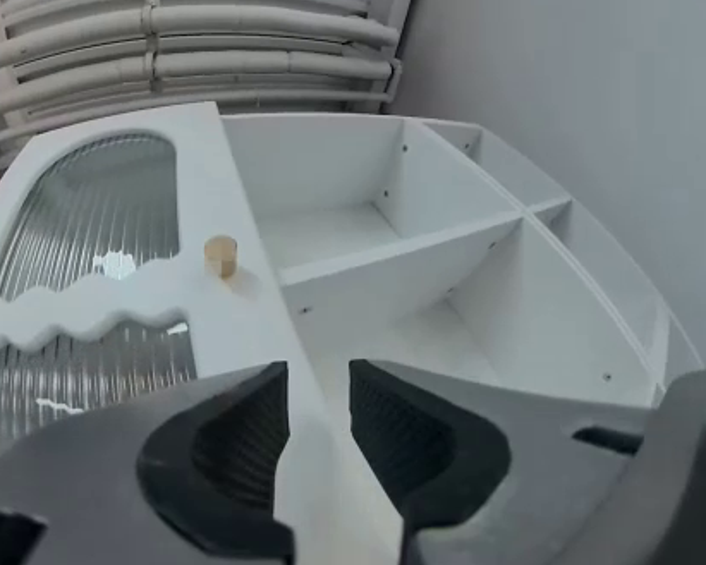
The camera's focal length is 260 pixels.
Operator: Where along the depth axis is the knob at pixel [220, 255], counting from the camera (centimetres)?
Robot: 14.6 cm.
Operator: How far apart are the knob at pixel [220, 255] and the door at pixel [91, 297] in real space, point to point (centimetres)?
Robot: 9.4 cm.
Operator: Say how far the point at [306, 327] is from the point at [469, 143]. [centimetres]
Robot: 67.8 cm.
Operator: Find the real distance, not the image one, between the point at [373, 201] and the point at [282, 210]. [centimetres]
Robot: 25.2 cm.
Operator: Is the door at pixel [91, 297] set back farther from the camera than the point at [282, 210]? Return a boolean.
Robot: False
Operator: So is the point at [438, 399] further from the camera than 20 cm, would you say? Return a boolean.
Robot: False
